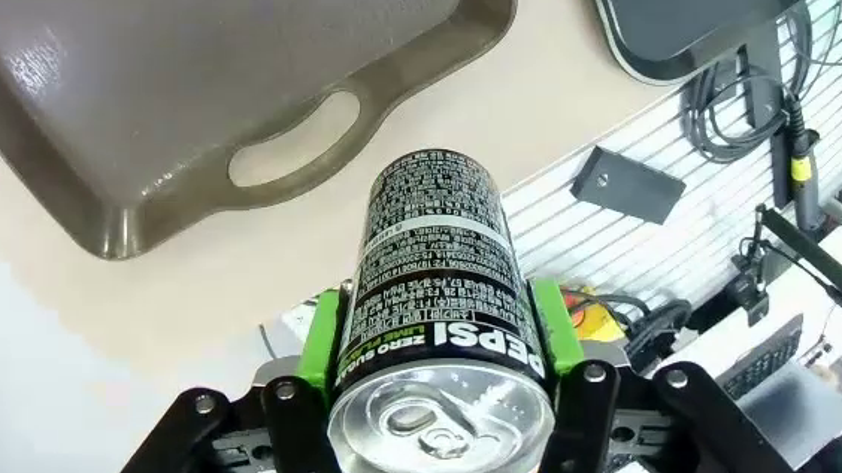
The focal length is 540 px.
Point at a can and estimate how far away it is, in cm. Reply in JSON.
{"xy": [441, 400], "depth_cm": 10.0}
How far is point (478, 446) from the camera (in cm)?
10.5
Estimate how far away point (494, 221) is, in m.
0.15
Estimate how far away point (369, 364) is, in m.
0.10
